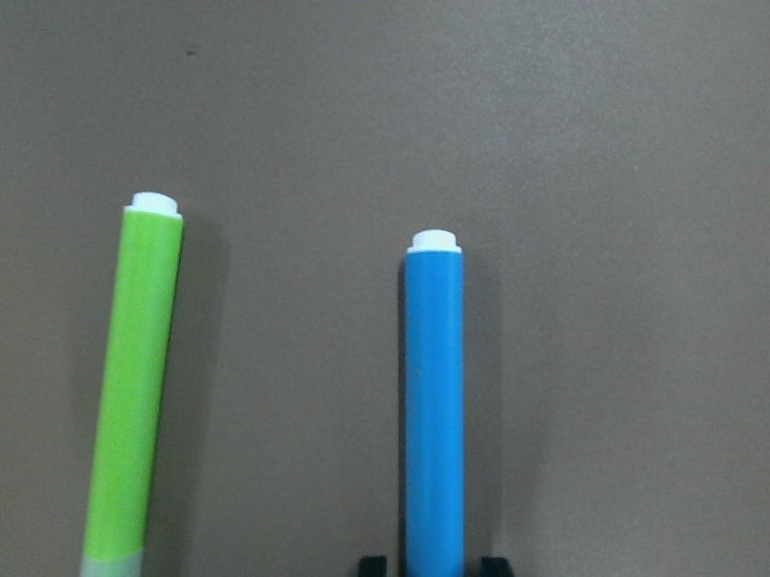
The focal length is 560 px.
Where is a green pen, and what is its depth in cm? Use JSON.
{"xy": [134, 385], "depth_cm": 14.6}
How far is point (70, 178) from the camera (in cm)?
16.1
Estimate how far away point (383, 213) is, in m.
0.159
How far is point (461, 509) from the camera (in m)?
0.143
